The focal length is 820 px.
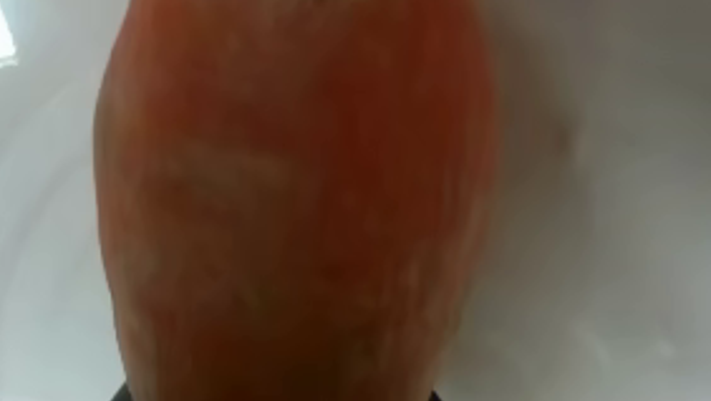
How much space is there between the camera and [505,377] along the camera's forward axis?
0.327 ft

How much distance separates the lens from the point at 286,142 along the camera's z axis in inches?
2.63

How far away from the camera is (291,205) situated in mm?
68

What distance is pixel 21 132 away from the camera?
0.08 metres

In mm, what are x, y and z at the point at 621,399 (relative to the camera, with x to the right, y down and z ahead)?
(31, 23, 102)

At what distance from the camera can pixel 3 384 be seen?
0.10 metres

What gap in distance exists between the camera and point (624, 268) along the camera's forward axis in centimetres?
9.2

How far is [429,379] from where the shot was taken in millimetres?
84

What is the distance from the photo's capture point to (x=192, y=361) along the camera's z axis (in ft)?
0.24

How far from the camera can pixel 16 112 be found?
81 millimetres
